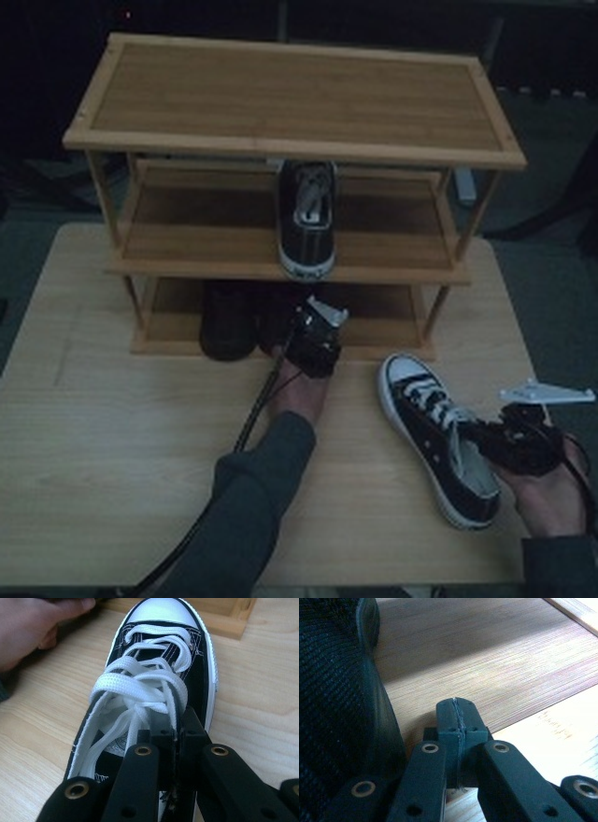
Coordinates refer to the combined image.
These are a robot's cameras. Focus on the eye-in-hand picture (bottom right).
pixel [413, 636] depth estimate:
156 millimetres
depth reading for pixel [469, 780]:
83 millimetres
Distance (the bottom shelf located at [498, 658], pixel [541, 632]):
48 millimetres
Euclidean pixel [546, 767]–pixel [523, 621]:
121 millimetres
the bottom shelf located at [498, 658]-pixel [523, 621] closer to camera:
the bottom shelf located at [498, 658]
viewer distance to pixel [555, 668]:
144 millimetres
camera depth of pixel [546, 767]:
108 millimetres
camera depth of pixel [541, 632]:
164 millimetres
